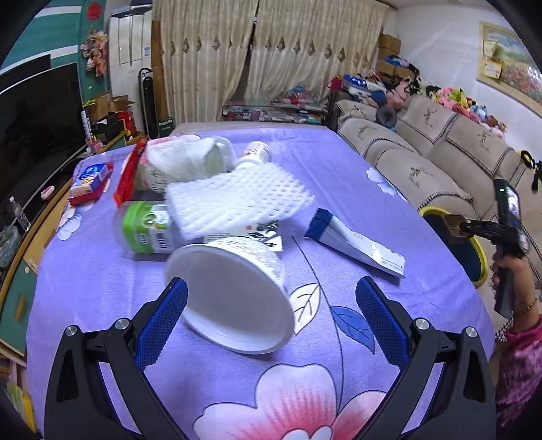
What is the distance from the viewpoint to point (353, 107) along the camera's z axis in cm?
177.1

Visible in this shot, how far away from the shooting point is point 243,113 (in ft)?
7.457

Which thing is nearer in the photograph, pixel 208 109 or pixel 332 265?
pixel 332 265

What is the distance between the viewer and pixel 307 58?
201.3 centimetres

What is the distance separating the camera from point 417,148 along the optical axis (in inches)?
57.54

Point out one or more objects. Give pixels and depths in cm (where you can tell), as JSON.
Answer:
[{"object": "counter", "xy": [423, 298], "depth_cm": 18.0}, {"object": "white tub", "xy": [234, 291]}]

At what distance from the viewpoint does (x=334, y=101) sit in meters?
2.073

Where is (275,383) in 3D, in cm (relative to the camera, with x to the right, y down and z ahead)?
(0.5, 12.3, 12.4)

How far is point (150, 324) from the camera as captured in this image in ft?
0.218

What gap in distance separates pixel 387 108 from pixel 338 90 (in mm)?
652

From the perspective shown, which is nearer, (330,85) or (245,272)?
(245,272)

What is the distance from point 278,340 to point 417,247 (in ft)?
0.773

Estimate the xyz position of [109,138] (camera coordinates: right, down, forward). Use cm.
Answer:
(-144.6, -76.5, 135.9)

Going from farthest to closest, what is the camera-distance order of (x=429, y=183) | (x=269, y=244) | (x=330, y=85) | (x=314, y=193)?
(x=330, y=85) > (x=429, y=183) > (x=314, y=193) > (x=269, y=244)

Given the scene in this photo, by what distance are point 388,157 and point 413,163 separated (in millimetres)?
207

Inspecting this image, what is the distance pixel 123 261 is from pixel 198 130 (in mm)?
2234

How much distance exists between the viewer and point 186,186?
18.0 cm

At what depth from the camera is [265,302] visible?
119mm
